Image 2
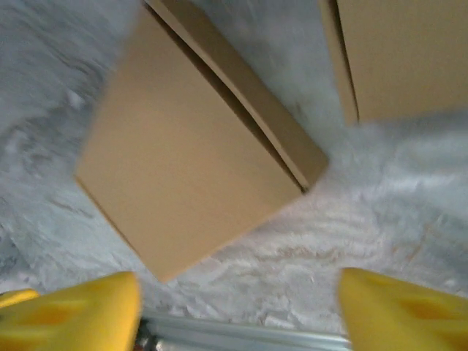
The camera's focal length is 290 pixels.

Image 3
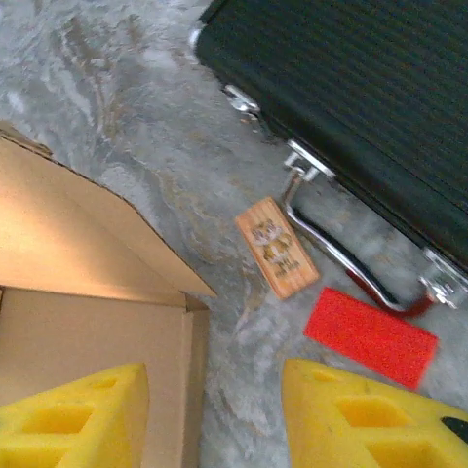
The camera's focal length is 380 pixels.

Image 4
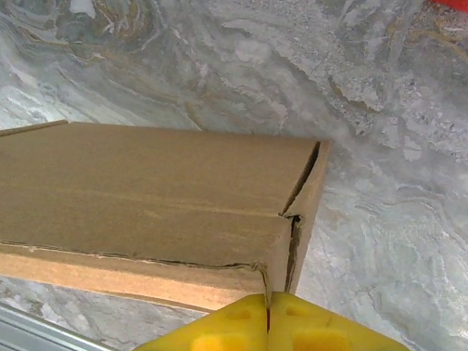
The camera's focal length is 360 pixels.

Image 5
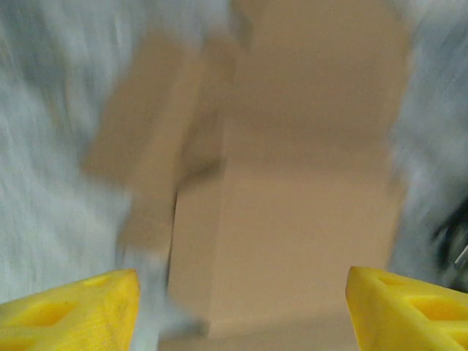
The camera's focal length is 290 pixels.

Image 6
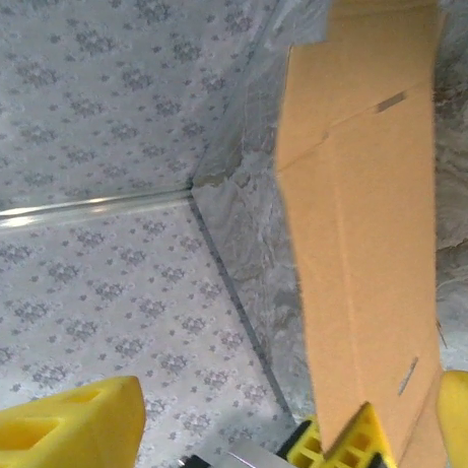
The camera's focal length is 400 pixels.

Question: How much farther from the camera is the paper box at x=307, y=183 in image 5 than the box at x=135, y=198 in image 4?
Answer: 166 mm

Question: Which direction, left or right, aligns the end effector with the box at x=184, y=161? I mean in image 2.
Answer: left

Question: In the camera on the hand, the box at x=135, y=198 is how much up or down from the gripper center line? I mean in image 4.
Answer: up 6 mm

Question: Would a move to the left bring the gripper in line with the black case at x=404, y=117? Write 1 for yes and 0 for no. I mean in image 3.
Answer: 0

